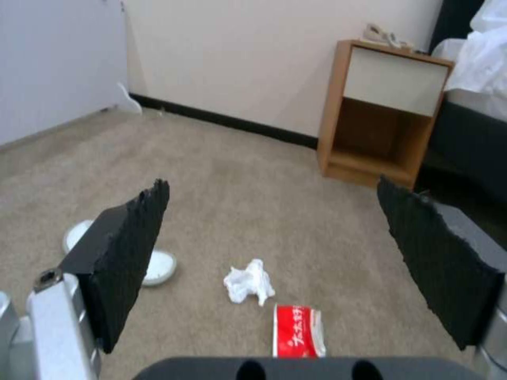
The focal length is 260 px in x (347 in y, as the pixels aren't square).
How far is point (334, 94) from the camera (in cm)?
117.6
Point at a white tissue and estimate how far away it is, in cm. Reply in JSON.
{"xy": [252, 280], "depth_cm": 57.9}
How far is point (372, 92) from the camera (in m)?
1.04
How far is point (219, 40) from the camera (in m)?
1.34
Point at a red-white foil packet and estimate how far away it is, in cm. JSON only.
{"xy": [298, 330], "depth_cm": 49.4}
